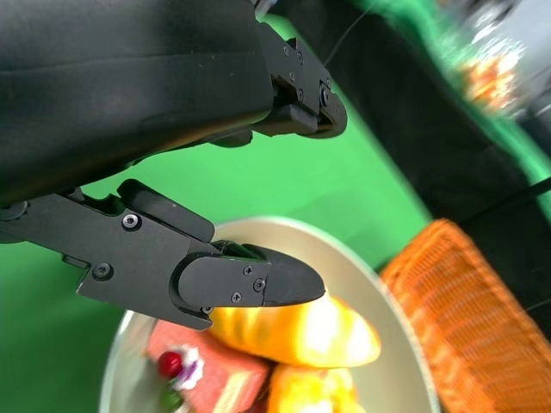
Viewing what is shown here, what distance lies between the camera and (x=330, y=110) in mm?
165

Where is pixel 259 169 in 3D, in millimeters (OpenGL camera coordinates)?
(-25, 43, -383)

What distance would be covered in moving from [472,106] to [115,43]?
850 millimetres

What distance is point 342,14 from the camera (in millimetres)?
802

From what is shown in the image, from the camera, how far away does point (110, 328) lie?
22.2cm

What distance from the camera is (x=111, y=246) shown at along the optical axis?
96mm

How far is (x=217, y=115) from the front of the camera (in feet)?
0.28

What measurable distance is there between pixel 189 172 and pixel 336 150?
245 mm

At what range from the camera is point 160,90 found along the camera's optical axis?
73 mm

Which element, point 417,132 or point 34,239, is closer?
point 34,239

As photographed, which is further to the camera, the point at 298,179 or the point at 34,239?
the point at 298,179

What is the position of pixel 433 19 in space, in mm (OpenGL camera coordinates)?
(364, 451, -799)

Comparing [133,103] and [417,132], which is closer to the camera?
[133,103]

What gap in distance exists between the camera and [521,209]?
2.403 ft

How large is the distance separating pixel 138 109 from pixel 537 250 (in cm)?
90.1

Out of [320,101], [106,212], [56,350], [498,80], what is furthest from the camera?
[498,80]

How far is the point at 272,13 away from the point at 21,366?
3.014ft

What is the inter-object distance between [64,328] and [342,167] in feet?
1.23

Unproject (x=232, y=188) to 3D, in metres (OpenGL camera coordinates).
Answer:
(-0.050, 0.020, -0.346)

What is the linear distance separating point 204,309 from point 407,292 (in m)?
0.34

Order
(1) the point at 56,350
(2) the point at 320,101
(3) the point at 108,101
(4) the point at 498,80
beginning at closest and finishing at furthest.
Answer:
(3) the point at 108,101
(2) the point at 320,101
(1) the point at 56,350
(4) the point at 498,80

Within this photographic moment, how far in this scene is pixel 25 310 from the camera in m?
0.20

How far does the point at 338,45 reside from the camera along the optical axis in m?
0.83
